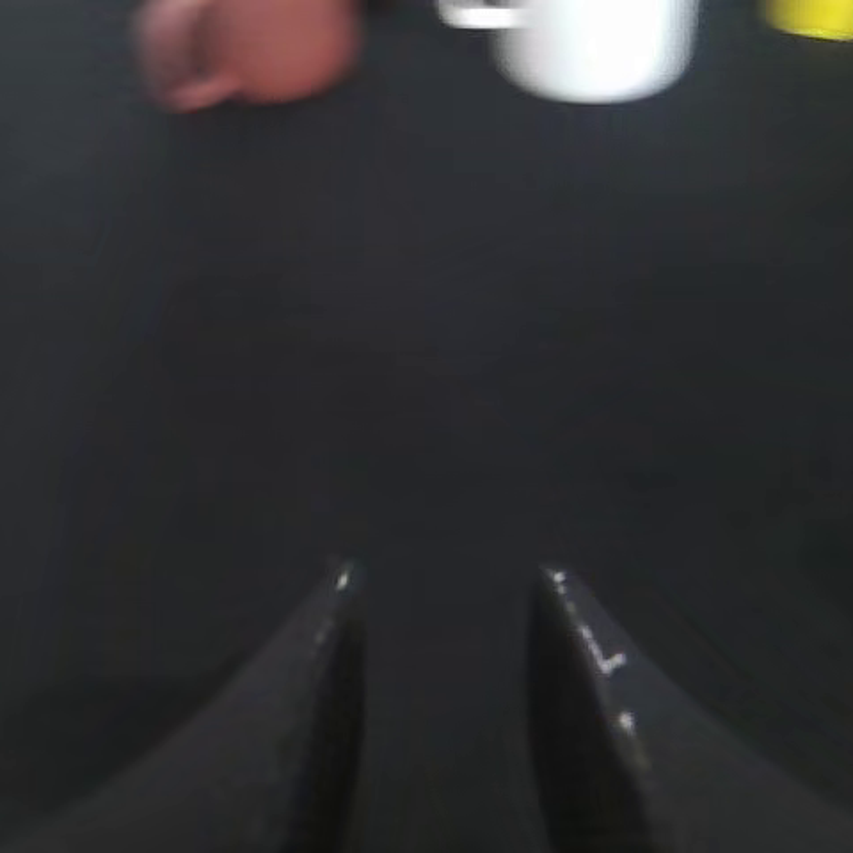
1. What's the planar correction from the current tool axis to the white cup @ (585, 52) in mm?
Shift it 69 millimetres right and 76 millimetres up.
2. if the hand moves 100 millimetres straight ahead, does it still fall short of the white cup @ (585, 52)
Write 1 for yes and 0 for no.
1
